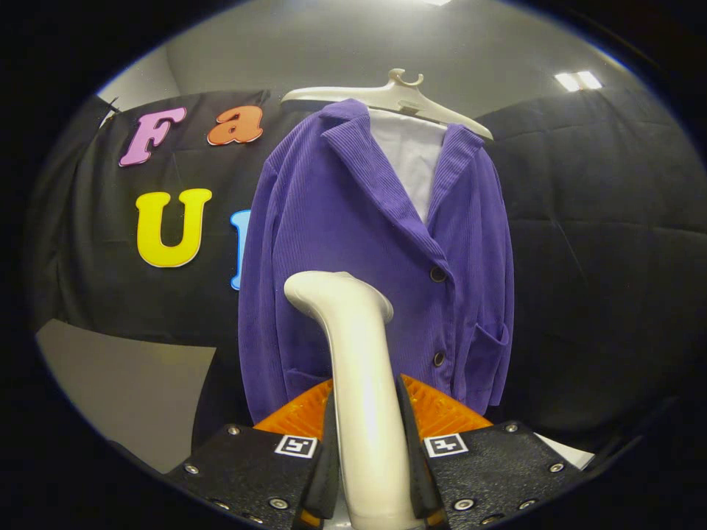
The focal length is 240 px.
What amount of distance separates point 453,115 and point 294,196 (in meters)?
0.34

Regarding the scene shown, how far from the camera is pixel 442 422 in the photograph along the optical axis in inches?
3.01

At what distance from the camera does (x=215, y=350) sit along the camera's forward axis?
317 mm

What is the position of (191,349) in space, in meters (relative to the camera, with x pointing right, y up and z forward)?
(-0.264, -0.150, 0.302)

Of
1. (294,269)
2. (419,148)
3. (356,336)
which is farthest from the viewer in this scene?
(419,148)

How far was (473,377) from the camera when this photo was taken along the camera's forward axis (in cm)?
28.5

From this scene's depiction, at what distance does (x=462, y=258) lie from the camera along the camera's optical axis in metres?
0.29

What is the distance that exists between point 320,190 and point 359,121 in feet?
0.37

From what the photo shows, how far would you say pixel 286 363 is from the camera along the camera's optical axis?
9.60 inches

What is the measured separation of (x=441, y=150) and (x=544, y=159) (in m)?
0.61

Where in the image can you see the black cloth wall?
[600, 244]

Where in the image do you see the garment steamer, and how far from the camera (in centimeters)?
[354, 345], 12.4 centimeters

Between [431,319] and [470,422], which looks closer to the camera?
[470,422]

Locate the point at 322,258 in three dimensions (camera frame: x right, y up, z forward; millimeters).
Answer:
(-32, 8, 250)

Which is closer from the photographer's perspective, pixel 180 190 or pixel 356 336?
pixel 356 336

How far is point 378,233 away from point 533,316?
65.6 cm

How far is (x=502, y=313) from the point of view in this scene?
306 mm

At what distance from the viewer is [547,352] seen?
507 mm

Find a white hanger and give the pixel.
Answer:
(393, 95)

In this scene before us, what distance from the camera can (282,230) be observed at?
241mm

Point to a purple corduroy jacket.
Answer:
(364,251)
